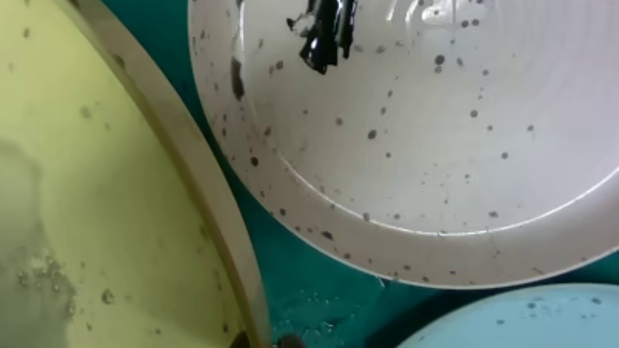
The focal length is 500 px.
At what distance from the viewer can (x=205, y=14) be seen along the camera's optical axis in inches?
6.79

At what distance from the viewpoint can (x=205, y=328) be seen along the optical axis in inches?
3.84

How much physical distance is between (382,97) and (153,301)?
12.1cm

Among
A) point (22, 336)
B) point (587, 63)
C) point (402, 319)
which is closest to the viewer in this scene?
point (22, 336)

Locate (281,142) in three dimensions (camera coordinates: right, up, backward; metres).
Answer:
(-0.012, 0.012, -0.196)

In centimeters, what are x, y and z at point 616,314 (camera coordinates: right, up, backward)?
(10.9, -5.0, -18.7)

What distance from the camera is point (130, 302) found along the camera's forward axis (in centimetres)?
10.2

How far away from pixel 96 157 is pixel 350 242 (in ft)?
0.386

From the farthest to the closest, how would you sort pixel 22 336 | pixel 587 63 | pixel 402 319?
pixel 402 319
pixel 587 63
pixel 22 336

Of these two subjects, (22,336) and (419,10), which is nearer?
(22,336)

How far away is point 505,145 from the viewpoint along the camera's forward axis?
0.190 metres

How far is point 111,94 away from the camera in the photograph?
0.087 metres

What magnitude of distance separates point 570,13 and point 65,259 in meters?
0.179

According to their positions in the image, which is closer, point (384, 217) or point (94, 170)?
point (94, 170)

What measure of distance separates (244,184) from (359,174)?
0.045 m

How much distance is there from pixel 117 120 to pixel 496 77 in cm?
14.3

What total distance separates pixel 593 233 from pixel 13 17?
7.31 inches

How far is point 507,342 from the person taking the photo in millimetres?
196

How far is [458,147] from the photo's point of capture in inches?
7.54

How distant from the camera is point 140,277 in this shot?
0.099 m

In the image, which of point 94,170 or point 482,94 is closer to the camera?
point 94,170

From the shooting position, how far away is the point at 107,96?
3.43 inches

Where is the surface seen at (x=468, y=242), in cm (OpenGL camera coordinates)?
(6.0, -2.6, -19.4)
